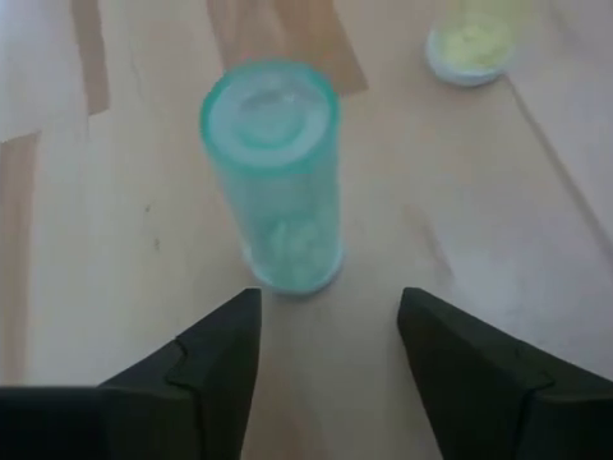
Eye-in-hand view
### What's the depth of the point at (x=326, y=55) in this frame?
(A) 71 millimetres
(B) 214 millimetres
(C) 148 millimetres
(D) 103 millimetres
(C) 148 millimetres

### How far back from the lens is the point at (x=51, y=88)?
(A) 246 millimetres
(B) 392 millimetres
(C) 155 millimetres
(C) 155 millimetres

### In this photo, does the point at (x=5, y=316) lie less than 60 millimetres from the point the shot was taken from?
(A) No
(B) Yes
(A) No

